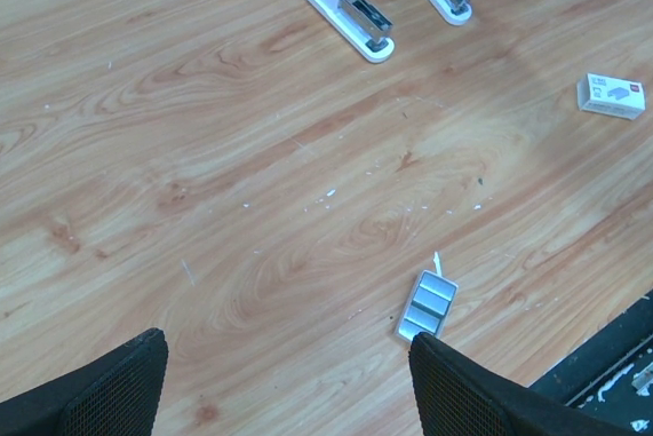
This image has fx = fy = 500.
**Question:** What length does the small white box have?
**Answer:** 0.06 m

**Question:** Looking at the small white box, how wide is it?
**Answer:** 0.03 m

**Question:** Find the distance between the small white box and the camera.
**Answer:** 0.45 m

